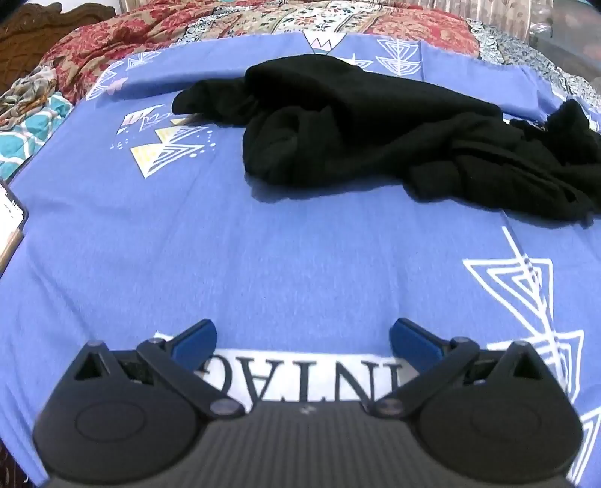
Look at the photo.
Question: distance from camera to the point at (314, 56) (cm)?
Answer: The point at (314, 56) sits about 22.0 cm away.

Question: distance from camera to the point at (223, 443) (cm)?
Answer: It's about 4.7 cm away.

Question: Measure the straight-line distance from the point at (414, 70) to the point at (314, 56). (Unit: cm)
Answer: Just about 25.2 cm.

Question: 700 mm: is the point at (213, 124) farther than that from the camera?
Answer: Nope

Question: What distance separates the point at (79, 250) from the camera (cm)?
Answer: 16.4 cm or so.

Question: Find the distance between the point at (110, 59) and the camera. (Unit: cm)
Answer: 45.7 cm or so.

